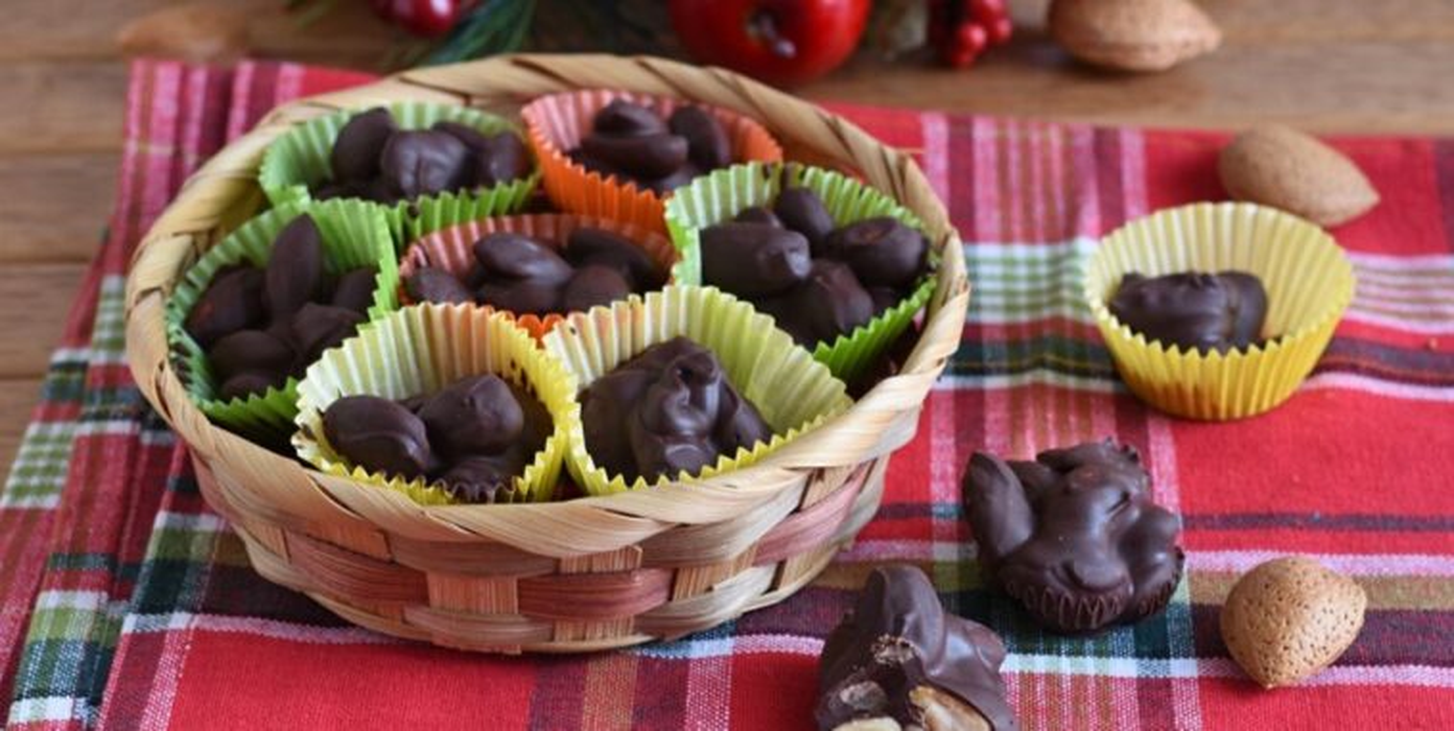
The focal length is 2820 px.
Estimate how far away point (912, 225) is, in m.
0.581
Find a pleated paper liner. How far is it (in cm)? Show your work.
Location: (731, 344)
Endpoints: (543, 344), (843, 386)
Apparent size = √((843 - 543)² + (386 - 344)²) = 303 px
Actual size ≈ 5.9 cm
Distance from the camera = focal length × actual size / apparent size = 2820 × 5.9 / 303 = 54.9 cm
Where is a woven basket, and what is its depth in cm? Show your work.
Location: (570, 540)
Endpoints: (179, 430), (915, 419)
Apparent size = √((915 - 179)² + (430 - 419)²) = 736 px
Actual size ≈ 13.7 cm
Distance from the camera = focal length × actual size / apparent size = 2820 × 13.7 / 736 = 52.5 cm
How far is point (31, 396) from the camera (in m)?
0.630
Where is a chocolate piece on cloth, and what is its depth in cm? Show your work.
Location: (1075, 536)
Endpoints: (965, 476), (1174, 588)
Apparent size = √((1174 - 965)² + (588 - 476)²) = 237 px
Actual size ≈ 4.6 cm
Distance from the camera = focal length × actual size / apparent size = 2820 × 4.6 / 237 = 54.7 cm
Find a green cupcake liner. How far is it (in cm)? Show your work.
Location: (405, 217)
Endpoints: (263, 156), (538, 183)
Apparent size = √((538 - 263)² + (183 - 156)²) = 276 px
Actual size ≈ 5.9 cm
Distance from the camera = focal length × actual size / apparent size = 2820 × 5.9 / 276 = 60.3 cm
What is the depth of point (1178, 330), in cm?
59.2
